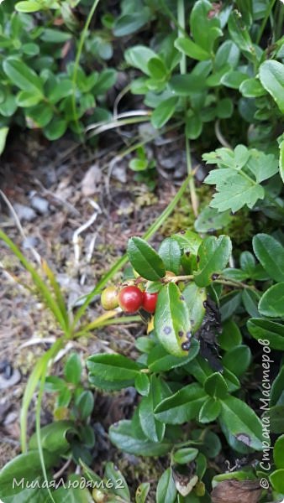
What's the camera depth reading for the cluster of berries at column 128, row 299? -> Approx. 24.0 cm.
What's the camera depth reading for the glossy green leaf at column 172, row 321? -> Approx. 23.6 cm.
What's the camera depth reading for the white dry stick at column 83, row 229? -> Approx. 34.9 cm.
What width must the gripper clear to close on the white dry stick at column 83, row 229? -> Approx. 0.3 cm.
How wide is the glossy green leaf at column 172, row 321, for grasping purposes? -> Approx. 1.1 cm.
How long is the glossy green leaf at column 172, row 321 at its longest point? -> Approx. 2.2 cm.
